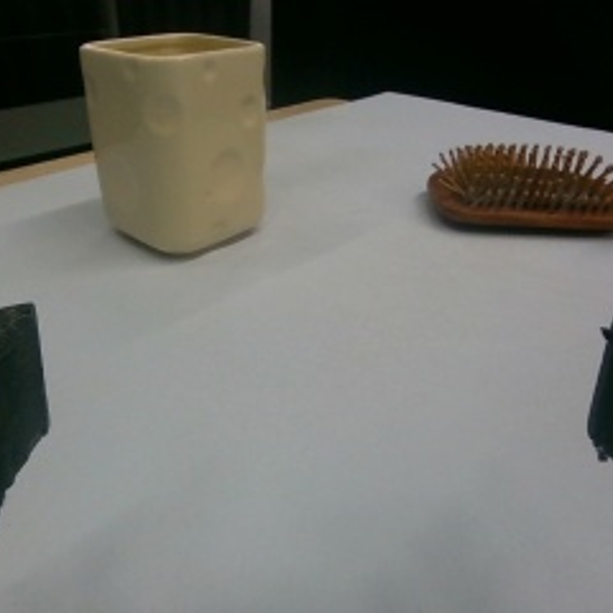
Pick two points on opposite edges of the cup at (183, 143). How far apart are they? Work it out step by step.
Actual size ≈ 10.0 cm
Edge pixels: (92, 148), (263, 140)
Size in pixels = √((263 - 92)² + (148 - 140)²) = 171 px
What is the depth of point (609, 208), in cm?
35.4
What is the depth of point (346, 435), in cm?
20.9
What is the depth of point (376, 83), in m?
1.309
